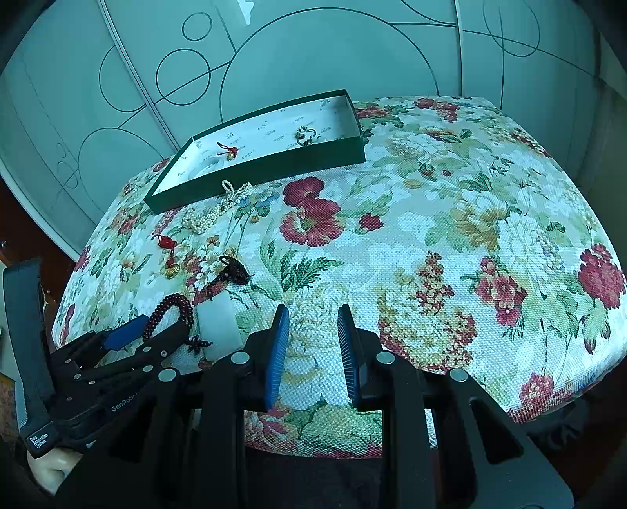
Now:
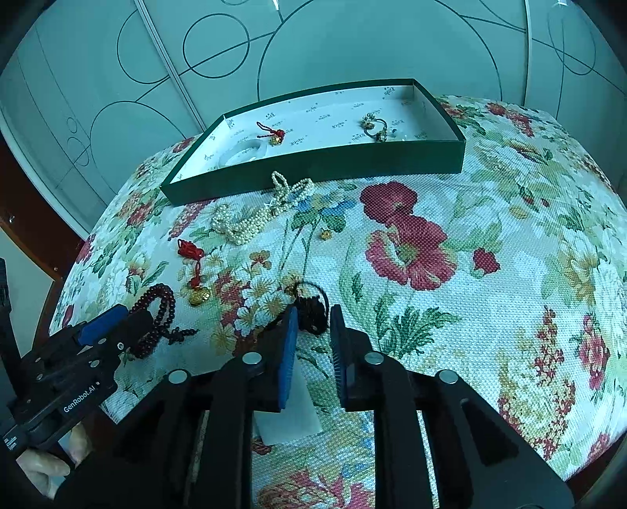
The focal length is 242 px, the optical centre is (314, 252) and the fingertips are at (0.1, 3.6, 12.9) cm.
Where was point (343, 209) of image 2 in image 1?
[270, 201]
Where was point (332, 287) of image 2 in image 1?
[255, 251]
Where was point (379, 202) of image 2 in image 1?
[295, 193]
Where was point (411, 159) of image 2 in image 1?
[322, 158]
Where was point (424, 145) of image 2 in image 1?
[329, 144]
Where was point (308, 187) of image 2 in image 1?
[247, 188]
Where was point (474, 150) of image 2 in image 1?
[385, 142]
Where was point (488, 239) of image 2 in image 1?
[376, 207]
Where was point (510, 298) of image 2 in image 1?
[390, 246]
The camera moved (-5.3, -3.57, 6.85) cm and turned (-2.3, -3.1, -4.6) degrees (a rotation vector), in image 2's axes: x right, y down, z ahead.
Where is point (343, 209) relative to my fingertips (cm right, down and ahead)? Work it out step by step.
Same point in image 1: (270, 201)
Lens distortion: small
With the camera's turn undone = (270, 201) rotated by (2.3, 3.1, 4.6) degrees = (288, 188)
Disparity in x = 288 - 343 = -55 px
Pixels from centre = 288 - 314 = -26 px
Depth = (focal length × move right - pixels from centre × move ahead) / disparity = (242 × (-5.3) - (-26) × 6.85) / (-55) = (-1282.6 - (-178.1)) / (-55) = -1104.5 / (-55) = 20.1 cm
Right of the camera ≈ 2.5 cm
Down from the camera ≈ -3.7 cm
Offset = (right, down, depth) - fingertips = (2.5, -3.7, 20.1) - (0.1, 3.6, 12.9) = (2.4, -7.3, 7.2) cm
Between the fingers? no
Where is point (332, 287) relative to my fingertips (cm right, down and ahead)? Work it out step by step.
Same point in image 1: (255, 251)
Lens distortion: small
With the camera's turn undone = (255, 251) rotated by (2.3, 3.1, 4.6) degrees = (269, 237)
Disparity in x = 269 - 332 = -63 px
Pixels from centre = 269 - 314 = -45 px
Depth = (focal length × move right - pixels from centre × move ahead) / disparity = (242 × (-5.3) - (-45) × 6.85) / (-63) = (-1282.6 - (-308.25)) / (-63) = -974.35 / (-63) = 15.5 cm
Right of the camera = (x - centre x) × depth / focal length = (332 - 314) × 15.5 / 242 = 1.2 cm
Down from the camera = (y - centre y) × depth / focal length = (287 - 252) × 15.5 / 242 = 2.2 cm
Offset = (right, down, depth) - fingertips = (1.2, 2.2, 15.5) - (0.1, 3.6, 12.9) = (1.1, -1.4, 2.6) cm
Between the fingers? no
